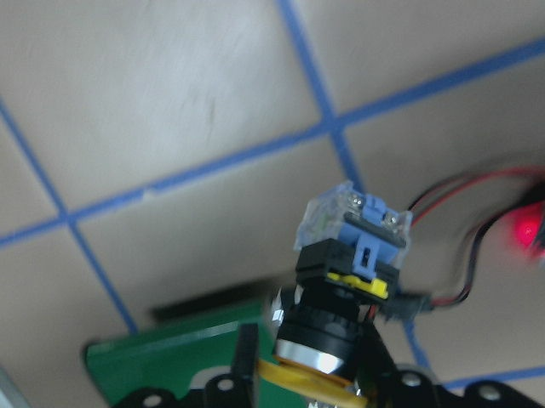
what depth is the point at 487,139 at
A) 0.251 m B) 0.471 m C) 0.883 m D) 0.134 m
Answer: A
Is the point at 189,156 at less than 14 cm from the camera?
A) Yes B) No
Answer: B
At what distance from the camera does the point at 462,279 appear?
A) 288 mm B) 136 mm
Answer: A
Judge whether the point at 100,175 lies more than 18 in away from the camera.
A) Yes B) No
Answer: B
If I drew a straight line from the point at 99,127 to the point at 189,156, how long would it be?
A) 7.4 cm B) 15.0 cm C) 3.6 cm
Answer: A
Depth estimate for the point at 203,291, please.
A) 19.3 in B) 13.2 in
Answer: B
